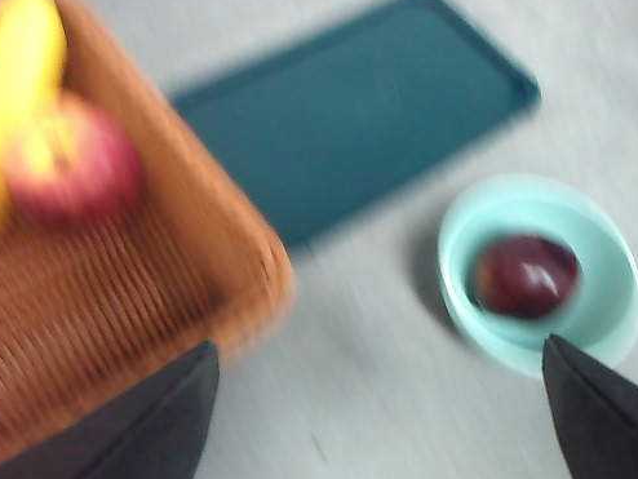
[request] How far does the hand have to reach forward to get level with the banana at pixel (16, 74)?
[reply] 247 mm
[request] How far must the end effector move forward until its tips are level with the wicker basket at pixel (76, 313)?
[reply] 190 mm
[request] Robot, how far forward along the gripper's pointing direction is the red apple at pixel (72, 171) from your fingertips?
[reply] 193 mm
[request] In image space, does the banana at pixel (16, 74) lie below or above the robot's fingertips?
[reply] above
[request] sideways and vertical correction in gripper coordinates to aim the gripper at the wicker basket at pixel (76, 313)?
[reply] left: 175 mm and down: 100 mm
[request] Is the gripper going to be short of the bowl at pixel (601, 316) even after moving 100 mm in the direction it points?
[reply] yes
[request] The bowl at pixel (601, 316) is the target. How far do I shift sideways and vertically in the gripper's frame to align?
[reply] right: 130 mm and down: 111 mm
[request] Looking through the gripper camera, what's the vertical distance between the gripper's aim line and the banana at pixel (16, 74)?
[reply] up: 27 mm
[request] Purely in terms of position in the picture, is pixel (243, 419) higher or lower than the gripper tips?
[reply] lower
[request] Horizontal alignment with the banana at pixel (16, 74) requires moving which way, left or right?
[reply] left
